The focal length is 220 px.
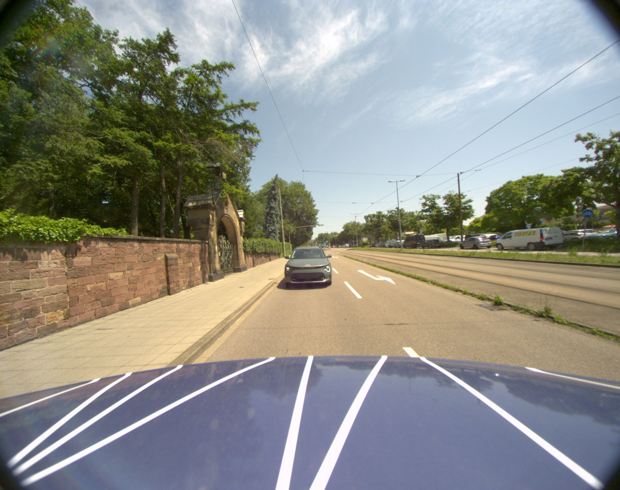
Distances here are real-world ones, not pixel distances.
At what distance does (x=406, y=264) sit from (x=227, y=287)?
12469 millimetres

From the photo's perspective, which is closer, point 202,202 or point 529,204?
point 202,202

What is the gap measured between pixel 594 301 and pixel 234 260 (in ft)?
48.7

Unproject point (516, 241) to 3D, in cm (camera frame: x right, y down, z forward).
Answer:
(1922, -59, 2036)

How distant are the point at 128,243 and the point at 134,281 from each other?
1.09 m

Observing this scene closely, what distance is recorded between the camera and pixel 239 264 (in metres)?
14.2

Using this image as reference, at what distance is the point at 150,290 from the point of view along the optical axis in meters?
6.59

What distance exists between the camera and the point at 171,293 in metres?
7.33

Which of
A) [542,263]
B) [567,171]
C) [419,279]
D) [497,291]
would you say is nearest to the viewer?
[497,291]

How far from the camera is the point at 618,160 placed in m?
15.8

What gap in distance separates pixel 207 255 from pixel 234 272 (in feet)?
13.5

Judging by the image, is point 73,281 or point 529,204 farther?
point 529,204

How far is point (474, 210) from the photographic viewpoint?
108 ft

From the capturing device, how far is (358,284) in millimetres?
9217

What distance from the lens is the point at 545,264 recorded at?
10569mm

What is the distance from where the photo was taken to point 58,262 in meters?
4.29

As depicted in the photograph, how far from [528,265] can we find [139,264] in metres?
16.8

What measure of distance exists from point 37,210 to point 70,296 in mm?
23601

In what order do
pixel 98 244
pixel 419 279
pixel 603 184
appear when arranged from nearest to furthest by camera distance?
pixel 98 244 → pixel 419 279 → pixel 603 184

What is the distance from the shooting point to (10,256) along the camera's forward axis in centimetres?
362

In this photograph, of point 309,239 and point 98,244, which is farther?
point 309,239

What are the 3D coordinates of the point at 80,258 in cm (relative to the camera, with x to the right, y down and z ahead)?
(-498, 23, 470)

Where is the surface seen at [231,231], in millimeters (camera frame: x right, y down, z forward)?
(-5071, -1046, 13872)
